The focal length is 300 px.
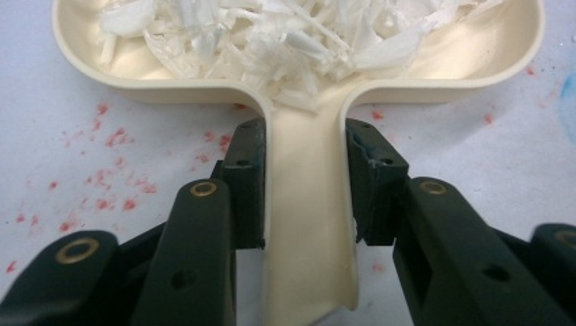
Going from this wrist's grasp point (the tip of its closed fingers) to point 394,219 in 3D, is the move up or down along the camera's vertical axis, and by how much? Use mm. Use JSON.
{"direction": "down", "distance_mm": 19}

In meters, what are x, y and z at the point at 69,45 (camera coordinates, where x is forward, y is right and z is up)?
(0.094, -0.070, 0.038)

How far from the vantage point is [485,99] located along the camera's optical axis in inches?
4.75

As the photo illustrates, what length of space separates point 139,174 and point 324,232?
7.4 centimetres

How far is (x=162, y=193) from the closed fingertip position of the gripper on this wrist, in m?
0.06

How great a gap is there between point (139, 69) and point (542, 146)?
15.9 centimetres

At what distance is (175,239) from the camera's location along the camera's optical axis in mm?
55

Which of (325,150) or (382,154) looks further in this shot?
(325,150)

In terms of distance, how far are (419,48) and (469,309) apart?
0.284 ft

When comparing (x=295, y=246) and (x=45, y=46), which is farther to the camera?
(x=45, y=46)

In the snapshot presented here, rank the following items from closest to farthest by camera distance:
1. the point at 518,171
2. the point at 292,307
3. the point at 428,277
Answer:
the point at 428,277, the point at 292,307, the point at 518,171

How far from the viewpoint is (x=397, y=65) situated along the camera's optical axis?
103 millimetres

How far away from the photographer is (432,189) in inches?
2.78

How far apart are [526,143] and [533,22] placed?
0.150 ft

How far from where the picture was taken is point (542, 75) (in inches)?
4.83

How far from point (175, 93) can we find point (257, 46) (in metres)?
0.03

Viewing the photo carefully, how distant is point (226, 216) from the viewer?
0.06 m

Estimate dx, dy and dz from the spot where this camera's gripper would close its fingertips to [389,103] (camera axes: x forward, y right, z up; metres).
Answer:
(0.006, 0.034, 0.018)

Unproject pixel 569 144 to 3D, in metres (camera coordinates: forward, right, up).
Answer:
(0.117, 0.113, 0.007)

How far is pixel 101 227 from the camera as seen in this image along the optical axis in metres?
0.11

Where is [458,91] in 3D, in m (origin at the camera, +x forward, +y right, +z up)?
(0.098, 0.057, 0.024)

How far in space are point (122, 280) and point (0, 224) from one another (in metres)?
0.10

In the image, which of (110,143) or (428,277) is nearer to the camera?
(428,277)

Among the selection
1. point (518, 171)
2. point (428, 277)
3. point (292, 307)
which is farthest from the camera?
point (518, 171)

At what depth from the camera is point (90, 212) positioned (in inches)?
4.41

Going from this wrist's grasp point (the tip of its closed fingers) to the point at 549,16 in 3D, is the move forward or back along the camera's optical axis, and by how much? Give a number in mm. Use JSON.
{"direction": "forward", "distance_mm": 20}

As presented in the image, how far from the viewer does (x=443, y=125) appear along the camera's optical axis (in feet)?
0.39
